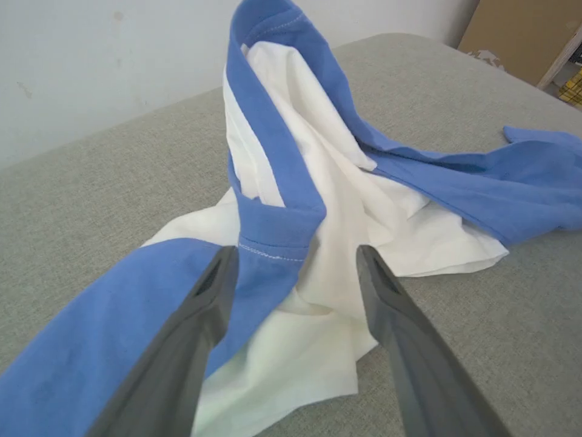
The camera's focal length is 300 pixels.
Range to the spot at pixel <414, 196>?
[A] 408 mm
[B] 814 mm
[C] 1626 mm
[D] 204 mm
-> [D]
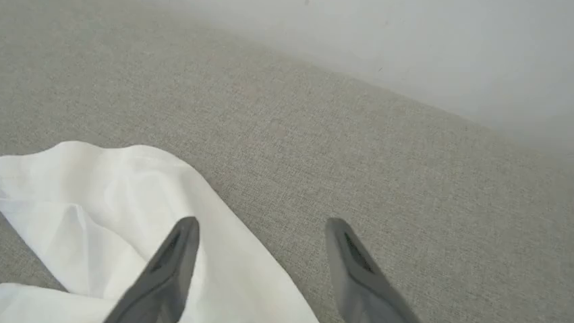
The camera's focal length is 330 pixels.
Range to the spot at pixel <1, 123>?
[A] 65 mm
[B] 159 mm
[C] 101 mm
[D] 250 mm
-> [D]
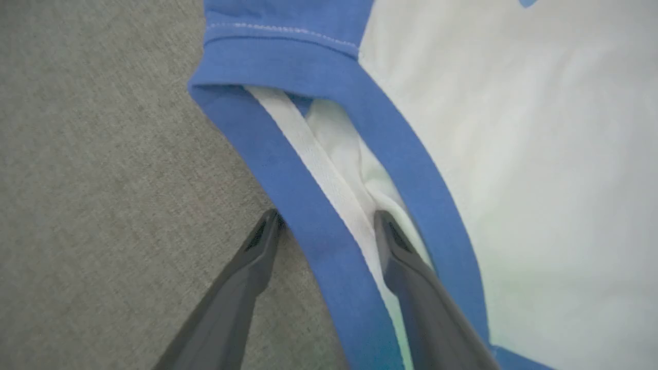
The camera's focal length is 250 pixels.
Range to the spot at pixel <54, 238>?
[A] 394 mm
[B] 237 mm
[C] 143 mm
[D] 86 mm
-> [D]
